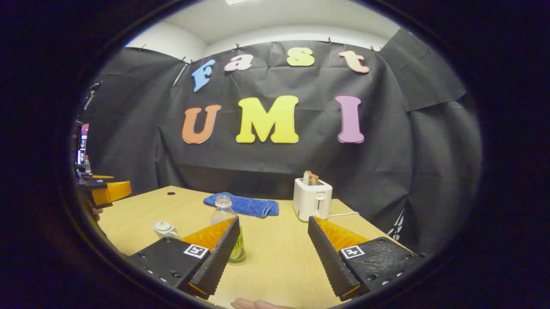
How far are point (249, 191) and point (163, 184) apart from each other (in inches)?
34.47

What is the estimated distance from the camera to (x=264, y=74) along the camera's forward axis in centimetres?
77.8

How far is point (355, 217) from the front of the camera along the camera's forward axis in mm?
463

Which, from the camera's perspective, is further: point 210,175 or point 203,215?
point 210,175

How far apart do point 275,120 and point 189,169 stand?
70.0cm

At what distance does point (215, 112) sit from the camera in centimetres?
82.9

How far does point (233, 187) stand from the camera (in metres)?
0.779

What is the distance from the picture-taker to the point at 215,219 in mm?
213

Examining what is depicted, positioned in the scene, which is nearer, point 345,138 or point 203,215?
point 203,215

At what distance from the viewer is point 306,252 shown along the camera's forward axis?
284 mm

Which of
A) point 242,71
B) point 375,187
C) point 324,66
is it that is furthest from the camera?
point 242,71

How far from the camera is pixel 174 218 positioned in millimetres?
384

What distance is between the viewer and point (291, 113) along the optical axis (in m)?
0.714

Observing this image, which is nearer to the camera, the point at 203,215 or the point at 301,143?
the point at 203,215

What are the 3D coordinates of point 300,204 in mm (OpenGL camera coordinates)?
(95, -210, -509)

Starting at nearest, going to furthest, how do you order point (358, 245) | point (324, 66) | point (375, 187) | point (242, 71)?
point (358, 245)
point (375, 187)
point (324, 66)
point (242, 71)

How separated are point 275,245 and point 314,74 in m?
0.999

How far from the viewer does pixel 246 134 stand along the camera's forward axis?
0.766 m

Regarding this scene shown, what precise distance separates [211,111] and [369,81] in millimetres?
1082

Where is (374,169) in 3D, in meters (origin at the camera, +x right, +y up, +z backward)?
(0.525, -0.072, -0.599)

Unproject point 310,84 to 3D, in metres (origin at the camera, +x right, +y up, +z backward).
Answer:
(0.205, 0.500, -0.706)

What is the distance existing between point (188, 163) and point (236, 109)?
54.4 centimetres

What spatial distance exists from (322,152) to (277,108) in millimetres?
369
